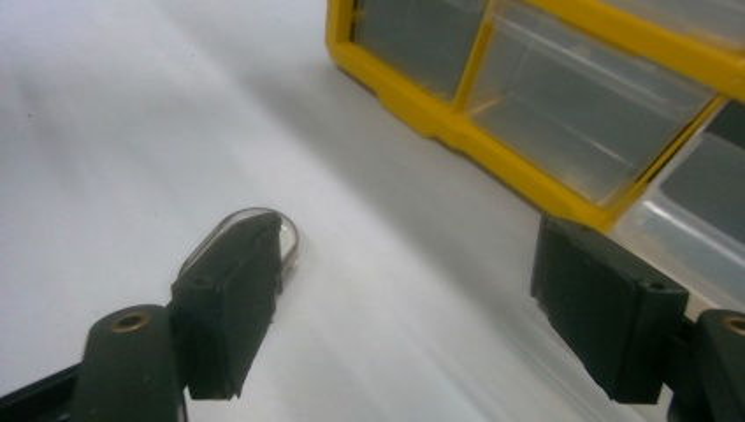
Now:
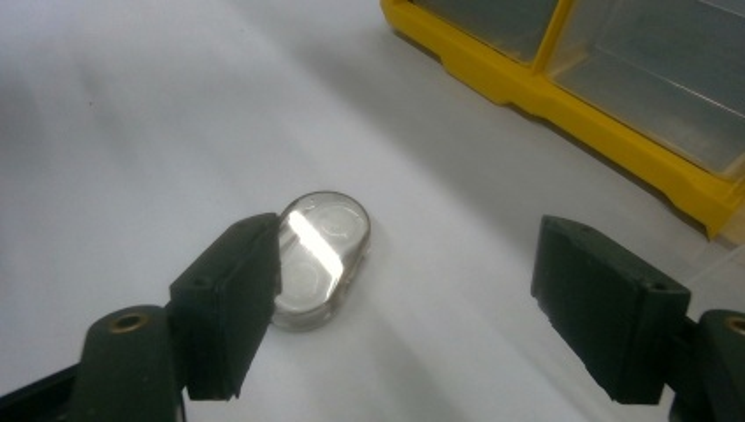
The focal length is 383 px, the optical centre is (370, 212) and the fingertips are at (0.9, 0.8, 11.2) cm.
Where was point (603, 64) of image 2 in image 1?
[513, 108]
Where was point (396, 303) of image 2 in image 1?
[321, 310]
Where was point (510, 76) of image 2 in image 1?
[434, 114]
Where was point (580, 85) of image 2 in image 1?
[492, 125]
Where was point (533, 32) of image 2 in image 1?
[454, 77]
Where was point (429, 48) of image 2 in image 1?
[367, 84]
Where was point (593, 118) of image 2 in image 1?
[501, 153]
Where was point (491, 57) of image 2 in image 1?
[418, 96]
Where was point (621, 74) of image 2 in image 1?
[524, 118]
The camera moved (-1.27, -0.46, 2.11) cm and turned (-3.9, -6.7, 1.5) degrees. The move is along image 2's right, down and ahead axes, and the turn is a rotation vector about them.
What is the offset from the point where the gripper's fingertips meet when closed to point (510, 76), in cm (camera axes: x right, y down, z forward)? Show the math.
Match in image 1: (434, 114)
Lens distortion: small
Without the rotation = (434, 114) rotated by (3.9, 6.7, -1.5) degrees = (480, 80)
Shift in x = 480 - 510 = -30 px
Pixels from centre = 480 - 370 = 110 px
Depth = (focal length × move right - pixels from centre × move ahead) / shift = (383 × (-1.27) - 110 × 2.11) / (-30) = (-486.41 - 232.1) / (-30) = -718.51 / (-30) = 24.0 cm
Right of the camera = (x - centre x) × depth / focal length = (510 - 370) × 24.0 / 383 = 8.8 cm
Down from the camera = (y - centre y) × depth / focal length = (76 - 212) × 24.0 / 383 = -8.5 cm
From the fingertips = (right, down, depth) - fingertips = (8.8, -8.5, 24.0) - (0.9, 0.8, 11.2) = (7.9, -9.3, 12.8) cm
Between the fingers? no
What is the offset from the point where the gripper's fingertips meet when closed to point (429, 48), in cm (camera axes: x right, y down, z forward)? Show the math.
Match in image 1: (367, 84)
Lens distortion: small
Without the rotation = (367, 84) rotated by (3.9, 6.7, -1.5) degrees = (409, 53)
Shift in x = 409 - 429 = -20 px
Pixels from centre = 409 - 370 = 39 px
Depth = (focal length × move right - pixels from centre × move ahead) / shift = (383 × (-1.27) - 39 × 2.11) / (-20) = (-486.41 - 82.29) / (-20) = -568.7 / (-20) = 28.4 cm
Right of the camera = (x - centre x) × depth / focal length = (429 - 370) × 28.4 / 383 = 4.4 cm
Down from the camera = (y - centre y) × depth / focal length = (48 - 212) × 28.4 / 383 = -12.2 cm
From the fingertips = (right, down, depth) - fingertips = (4.4, -12.2, 28.4) - (0.9, 0.8, 11.2) = (3.5, -13.0, 17.2) cm
Between the fingers? no
